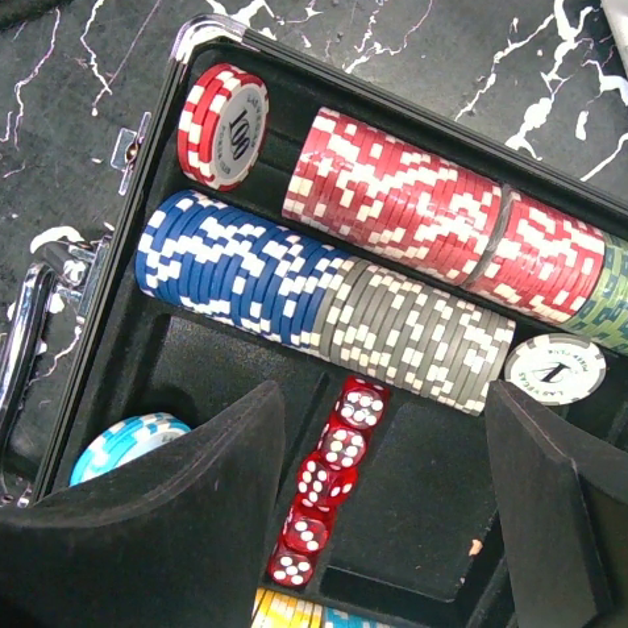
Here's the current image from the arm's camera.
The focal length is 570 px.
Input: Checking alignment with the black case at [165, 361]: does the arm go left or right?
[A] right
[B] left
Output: B
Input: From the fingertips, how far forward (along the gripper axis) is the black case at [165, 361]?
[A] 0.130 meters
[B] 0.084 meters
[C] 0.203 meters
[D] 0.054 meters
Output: D
